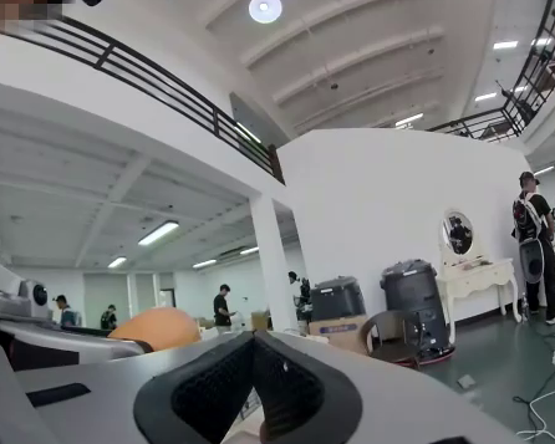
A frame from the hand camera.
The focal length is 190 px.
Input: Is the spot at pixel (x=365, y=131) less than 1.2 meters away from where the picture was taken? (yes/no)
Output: no
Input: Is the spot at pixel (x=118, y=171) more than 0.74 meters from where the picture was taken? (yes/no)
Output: yes
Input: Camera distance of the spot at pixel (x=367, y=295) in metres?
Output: 2.25 meters
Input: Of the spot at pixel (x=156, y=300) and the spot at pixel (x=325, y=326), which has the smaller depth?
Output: the spot at pixel (x=325, y=326)
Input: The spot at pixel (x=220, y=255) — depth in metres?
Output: 4.91 meters
